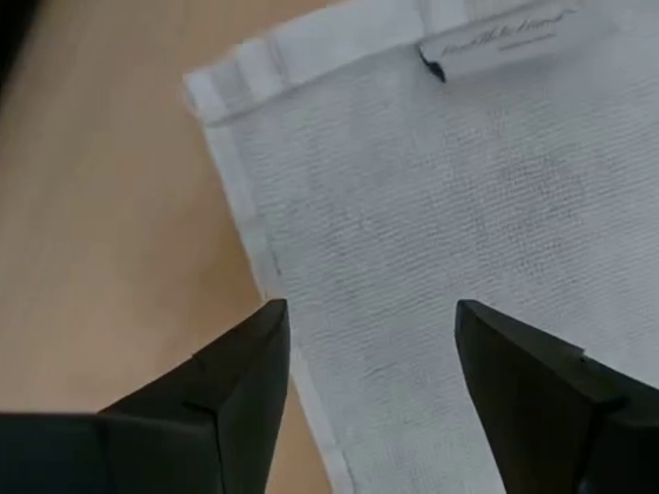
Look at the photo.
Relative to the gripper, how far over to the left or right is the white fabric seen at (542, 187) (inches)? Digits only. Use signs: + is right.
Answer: 1.9
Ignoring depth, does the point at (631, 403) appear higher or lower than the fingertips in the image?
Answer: lower
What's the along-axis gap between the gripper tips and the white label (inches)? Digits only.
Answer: 1.2
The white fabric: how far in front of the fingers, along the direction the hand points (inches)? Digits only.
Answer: 0.9
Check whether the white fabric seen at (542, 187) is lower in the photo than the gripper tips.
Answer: no
